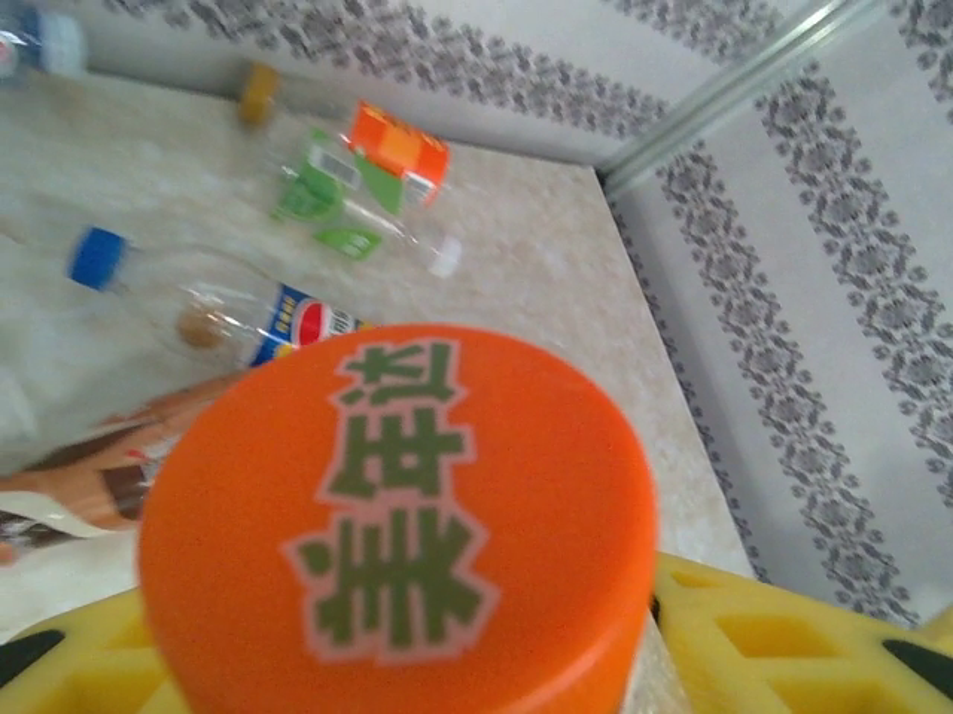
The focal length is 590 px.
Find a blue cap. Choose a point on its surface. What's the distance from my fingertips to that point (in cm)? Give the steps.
Where the fingertips would meet: at (471, 575), depth ≈ 9.4 cm
Blue cap: at (100, 252), depth ≈ 28.8 cm
Ahead = object depth - fingertip depth = 28.8 - 9.4 = 19.4 cm
Right of the fingertips ≈ -18.3 cm
Down from the fingertips ≈ -8.9 cm
Distance = √(ahead² + right² + down²) = √(19.4² + (-18.3)² + (-8.9)²) = 28.1 cm
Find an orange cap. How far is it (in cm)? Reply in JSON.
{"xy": [405, 524], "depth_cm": 5.3}
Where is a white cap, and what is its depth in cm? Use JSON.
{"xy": [61, 33], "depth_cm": 31.8}
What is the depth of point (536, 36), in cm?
49.4
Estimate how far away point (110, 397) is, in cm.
30.8
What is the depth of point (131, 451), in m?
0.257
